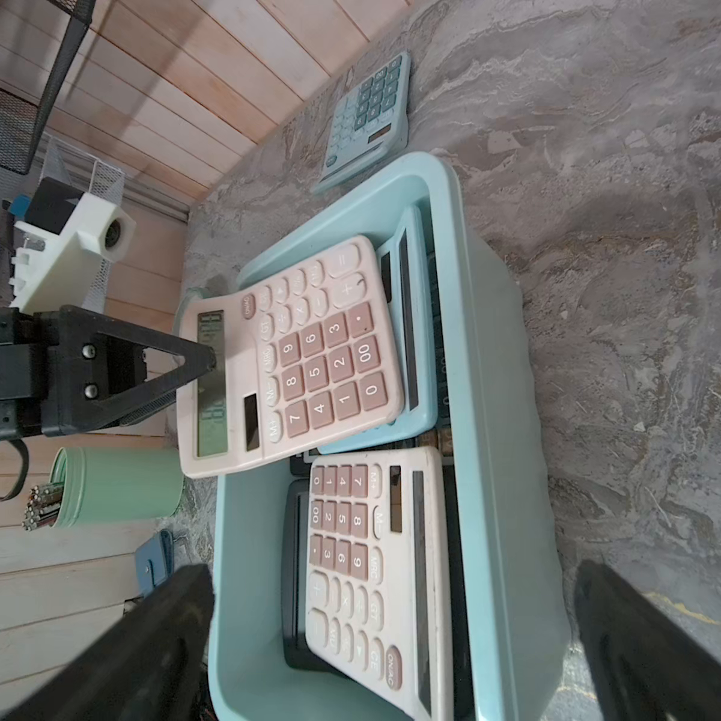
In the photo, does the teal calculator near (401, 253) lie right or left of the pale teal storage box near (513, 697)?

left

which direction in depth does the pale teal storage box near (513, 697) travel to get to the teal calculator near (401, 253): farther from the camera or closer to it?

farther

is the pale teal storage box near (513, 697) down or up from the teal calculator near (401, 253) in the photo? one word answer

down

